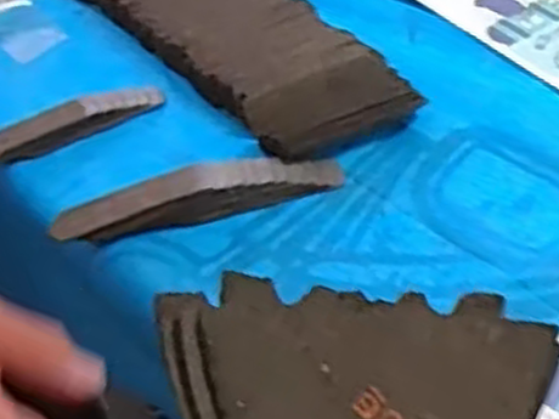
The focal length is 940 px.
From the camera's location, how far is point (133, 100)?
0.643 meters

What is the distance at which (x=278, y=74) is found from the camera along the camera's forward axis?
0.619 metres

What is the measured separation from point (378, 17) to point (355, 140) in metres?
0.143

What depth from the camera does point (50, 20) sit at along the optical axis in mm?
732

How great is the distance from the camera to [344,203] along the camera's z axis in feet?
1.801

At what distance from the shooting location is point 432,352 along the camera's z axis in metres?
0.344

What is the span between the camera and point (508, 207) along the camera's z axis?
1.734 feet

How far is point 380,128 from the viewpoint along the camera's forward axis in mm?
585

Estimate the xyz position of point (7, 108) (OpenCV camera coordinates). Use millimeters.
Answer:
(-182, -70, 669)

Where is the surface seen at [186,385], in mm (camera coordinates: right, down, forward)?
(-30, 58, 326)

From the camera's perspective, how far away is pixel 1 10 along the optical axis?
75.2 centimetres

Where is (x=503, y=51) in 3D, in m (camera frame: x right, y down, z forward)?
(0.153, -0.108, 0.625)

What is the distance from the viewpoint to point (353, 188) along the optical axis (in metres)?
0.559

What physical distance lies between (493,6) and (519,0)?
0.020m

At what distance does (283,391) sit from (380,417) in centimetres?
3.6

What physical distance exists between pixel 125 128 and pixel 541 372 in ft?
1.209

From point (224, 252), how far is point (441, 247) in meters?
0.123
